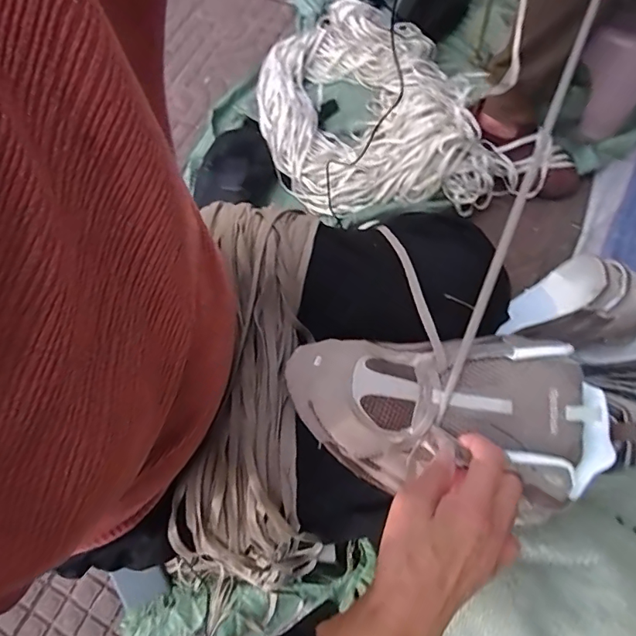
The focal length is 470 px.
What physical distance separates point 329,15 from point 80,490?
1108 millimetres

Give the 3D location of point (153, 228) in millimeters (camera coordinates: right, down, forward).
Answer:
(-87, -47, 248)

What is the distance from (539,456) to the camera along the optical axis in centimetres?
34.0

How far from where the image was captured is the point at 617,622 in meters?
0.356

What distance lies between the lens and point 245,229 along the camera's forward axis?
44.6 centimetres

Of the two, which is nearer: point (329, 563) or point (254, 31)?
point (329, 563)

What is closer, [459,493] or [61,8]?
[61,8]

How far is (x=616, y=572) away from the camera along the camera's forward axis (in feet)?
1.243

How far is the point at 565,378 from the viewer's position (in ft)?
1.199

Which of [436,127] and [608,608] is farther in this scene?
[436,127]

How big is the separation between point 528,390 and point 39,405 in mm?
330

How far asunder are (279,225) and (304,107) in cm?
63.7

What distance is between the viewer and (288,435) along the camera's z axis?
39.5 centimetres

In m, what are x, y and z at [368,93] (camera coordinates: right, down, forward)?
(0.108, -0.477, 0.994)

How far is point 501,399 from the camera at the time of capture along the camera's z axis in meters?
0.368

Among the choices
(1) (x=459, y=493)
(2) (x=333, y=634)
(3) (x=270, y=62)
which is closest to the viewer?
(2) (x=333, y=634)

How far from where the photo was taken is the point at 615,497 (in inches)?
19.71

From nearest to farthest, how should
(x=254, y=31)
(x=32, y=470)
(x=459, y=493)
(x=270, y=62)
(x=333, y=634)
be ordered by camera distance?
(x=32, y=470) < (x=333, y=634) < (x=459, y=493) < (x=270, y=62) < (x=254, y=31)

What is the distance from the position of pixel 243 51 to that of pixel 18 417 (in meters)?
1.134

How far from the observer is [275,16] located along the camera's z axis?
1104 millimetres

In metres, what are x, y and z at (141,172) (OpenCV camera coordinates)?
(-0.087, -0.072, 0.232)

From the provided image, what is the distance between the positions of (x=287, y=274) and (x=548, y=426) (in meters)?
0.248

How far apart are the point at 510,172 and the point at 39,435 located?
88.6cm
